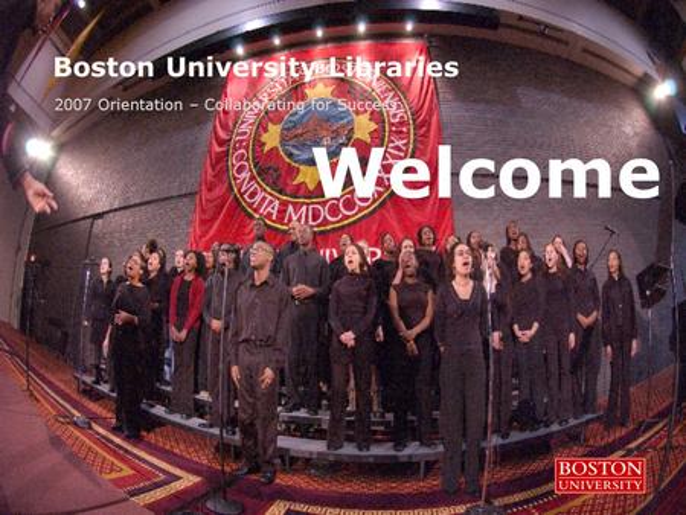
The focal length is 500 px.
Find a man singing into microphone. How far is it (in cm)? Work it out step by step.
Location: (259, 360)
Edge pixels: (262, 241), (262, 482)
Apparent size = 482 − 241 = 241 px
Actual size ≈ 174.0 cm
Distance = focal length × actual size ÷ apparent size = 500 × 174.0 ÷ 241 = 361.0 cm
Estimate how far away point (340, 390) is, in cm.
360.7
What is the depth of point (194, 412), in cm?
347.2
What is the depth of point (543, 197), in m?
3.739
